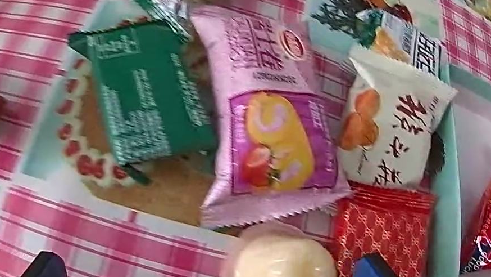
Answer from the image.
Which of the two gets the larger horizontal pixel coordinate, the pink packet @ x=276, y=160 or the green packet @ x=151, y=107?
The pink packet.
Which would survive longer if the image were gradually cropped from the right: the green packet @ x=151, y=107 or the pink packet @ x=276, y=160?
The green packet.
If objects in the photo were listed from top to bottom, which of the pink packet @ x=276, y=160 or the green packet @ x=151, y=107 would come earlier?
The green packet.
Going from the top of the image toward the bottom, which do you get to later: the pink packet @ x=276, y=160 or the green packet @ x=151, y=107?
The pink packet.
